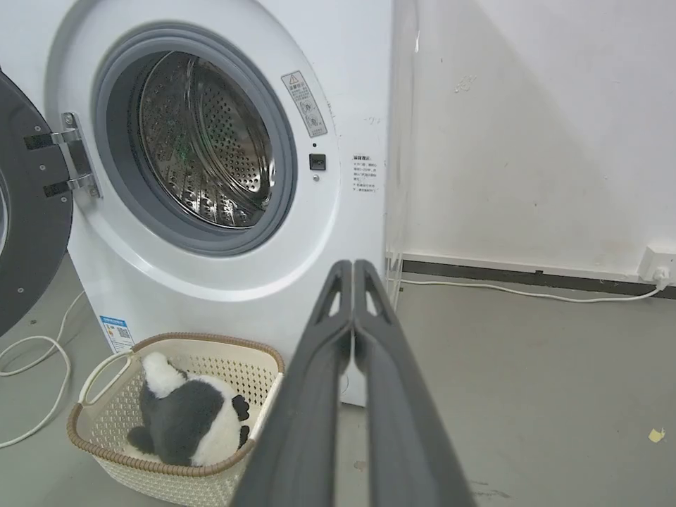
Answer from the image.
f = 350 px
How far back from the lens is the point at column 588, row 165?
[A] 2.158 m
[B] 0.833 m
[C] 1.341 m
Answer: B
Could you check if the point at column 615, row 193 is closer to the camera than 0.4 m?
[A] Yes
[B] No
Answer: B
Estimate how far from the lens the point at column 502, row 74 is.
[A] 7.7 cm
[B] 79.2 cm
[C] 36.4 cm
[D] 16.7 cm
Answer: B
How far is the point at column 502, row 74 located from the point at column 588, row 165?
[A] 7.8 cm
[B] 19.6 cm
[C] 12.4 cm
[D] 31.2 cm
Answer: D
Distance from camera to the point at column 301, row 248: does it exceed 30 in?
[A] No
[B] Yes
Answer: A
